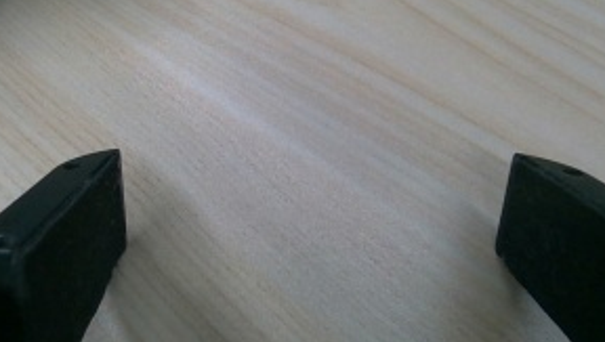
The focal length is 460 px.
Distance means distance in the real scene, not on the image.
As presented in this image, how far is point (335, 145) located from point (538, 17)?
0.253 ft

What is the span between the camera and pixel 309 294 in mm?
99

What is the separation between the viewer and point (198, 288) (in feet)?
0.321

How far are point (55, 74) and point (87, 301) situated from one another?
7.3 centimetres

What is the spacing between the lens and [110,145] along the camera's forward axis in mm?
110

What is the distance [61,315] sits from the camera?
0.064 meters

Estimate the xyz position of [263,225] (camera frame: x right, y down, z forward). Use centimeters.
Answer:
(-0.9, 1.2, 10.5)

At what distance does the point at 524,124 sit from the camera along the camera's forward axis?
0.121 metres

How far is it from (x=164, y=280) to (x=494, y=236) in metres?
0.074

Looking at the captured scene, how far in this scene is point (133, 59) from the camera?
121 millimetres

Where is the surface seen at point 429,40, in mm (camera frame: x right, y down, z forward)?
(36, -37, 131)

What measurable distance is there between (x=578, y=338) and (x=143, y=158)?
0.303 feet

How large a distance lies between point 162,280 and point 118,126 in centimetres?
4.1

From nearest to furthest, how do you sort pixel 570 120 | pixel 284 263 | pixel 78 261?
pixel 78 261, pixel 284 263, pixel 570 120

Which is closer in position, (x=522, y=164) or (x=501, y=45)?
(x=522, y=164)

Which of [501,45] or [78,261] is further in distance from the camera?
[501,45]

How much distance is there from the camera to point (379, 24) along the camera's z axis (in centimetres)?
13.3

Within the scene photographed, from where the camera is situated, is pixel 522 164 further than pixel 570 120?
No

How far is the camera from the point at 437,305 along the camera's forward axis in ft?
0.331

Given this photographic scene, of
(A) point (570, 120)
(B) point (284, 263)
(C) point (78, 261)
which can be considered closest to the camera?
(C) point (78, 261)

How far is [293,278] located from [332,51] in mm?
63

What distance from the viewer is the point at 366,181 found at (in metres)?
0.111

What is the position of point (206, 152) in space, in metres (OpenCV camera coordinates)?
(-0.024, -0.005, 0.111)
